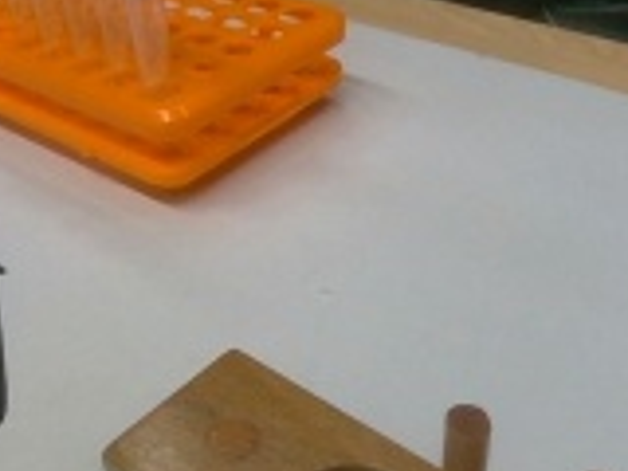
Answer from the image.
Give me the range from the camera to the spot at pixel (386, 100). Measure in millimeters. around 431mm
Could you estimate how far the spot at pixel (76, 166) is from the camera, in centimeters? around 39.8cm
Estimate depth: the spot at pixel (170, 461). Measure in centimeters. around 15.5cm
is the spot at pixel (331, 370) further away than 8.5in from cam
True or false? true
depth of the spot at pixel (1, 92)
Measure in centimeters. around 41.2cm
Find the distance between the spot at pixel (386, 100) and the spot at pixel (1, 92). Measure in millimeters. around 188mm
